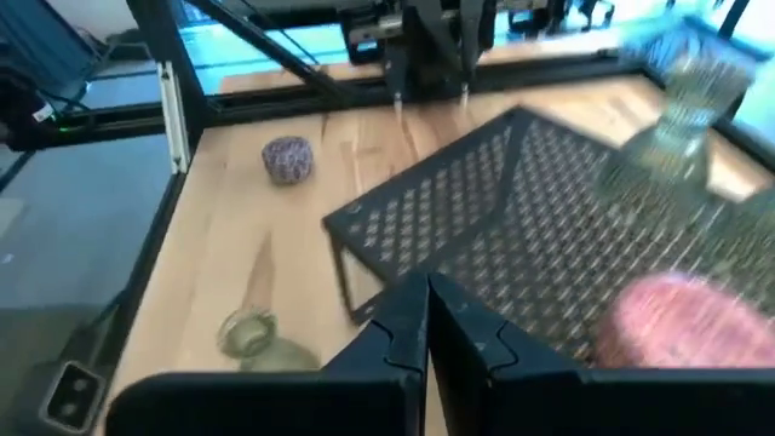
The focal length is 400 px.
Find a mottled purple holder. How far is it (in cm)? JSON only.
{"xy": [286, 153], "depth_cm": 48.9}
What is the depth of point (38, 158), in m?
2.145
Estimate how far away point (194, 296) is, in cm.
39.5
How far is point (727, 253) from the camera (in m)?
0.217
